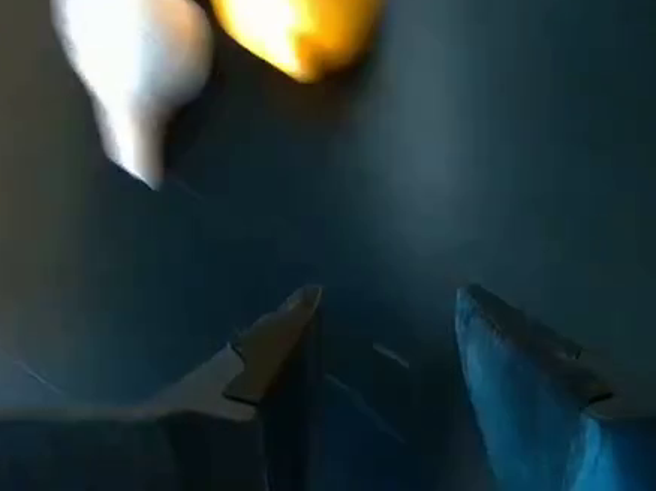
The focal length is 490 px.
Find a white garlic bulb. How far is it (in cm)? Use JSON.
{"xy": [134, 29], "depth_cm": 15.4}
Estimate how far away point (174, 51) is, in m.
0.164
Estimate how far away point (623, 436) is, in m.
0.051
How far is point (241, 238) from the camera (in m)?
0.169
